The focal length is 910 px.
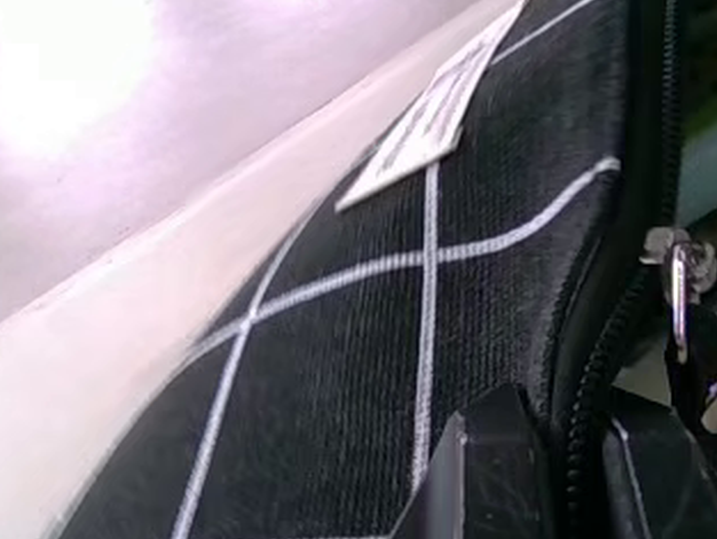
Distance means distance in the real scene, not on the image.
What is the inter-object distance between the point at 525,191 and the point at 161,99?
21.5 centimetres

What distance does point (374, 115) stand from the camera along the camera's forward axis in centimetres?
27.6

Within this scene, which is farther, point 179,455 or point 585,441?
point 179,455

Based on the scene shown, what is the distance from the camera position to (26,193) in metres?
0.279

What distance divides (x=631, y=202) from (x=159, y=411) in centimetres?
8.7

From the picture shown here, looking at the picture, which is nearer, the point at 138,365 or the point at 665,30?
the point at 665,30

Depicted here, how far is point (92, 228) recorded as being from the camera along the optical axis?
0.255 m

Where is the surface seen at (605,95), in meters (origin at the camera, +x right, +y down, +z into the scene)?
(0.033, -0.023, 0.121)

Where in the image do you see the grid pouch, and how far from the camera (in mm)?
[413, 377], 119 mm

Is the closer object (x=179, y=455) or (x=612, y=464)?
(x=612, y=464)

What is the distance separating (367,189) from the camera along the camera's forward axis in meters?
0.157

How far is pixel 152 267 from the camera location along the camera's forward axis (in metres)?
0.233

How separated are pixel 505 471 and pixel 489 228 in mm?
61

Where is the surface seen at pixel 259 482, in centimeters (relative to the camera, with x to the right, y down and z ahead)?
(-1.3, 3.0, 12.5)

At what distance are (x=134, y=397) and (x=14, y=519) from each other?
0.034 meters

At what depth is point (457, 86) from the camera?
0.159 metres

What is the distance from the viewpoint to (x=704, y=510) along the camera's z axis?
6.6cm

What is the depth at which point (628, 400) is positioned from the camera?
0.280ft
